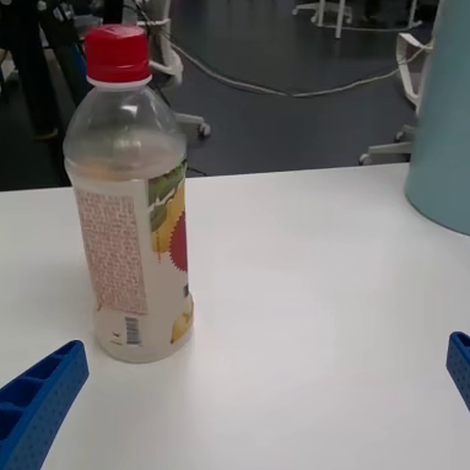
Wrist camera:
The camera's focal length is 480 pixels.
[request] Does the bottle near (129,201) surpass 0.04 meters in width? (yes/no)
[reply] yes
